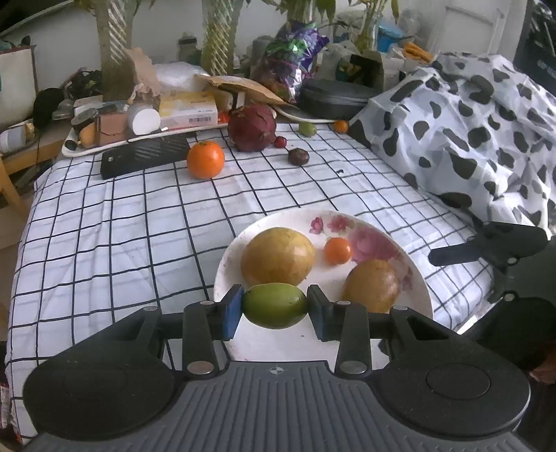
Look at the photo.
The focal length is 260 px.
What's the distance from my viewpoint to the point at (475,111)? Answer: Approx. 16.9 inches.
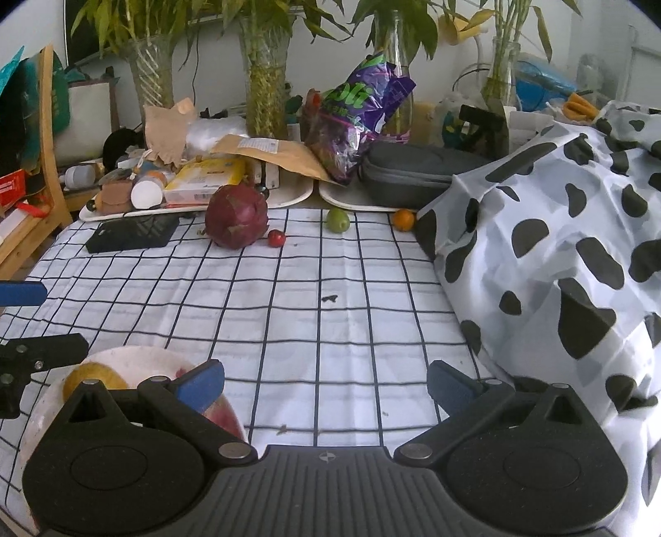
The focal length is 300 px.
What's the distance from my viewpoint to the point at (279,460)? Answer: Approx. 2.1 inches.
